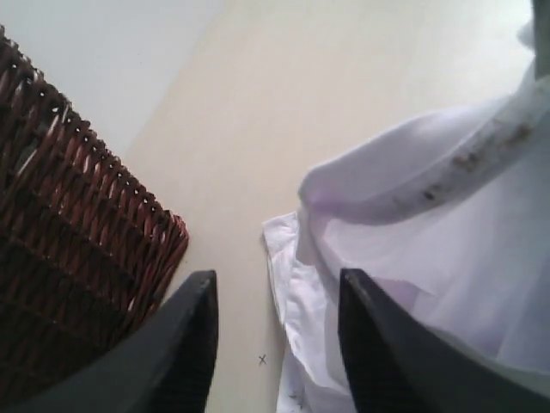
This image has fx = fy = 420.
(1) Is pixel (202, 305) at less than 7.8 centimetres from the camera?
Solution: no
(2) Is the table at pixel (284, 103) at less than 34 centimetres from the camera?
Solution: no
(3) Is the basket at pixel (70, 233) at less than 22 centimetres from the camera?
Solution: no
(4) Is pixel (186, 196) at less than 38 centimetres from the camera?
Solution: no
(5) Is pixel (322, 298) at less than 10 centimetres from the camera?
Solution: no
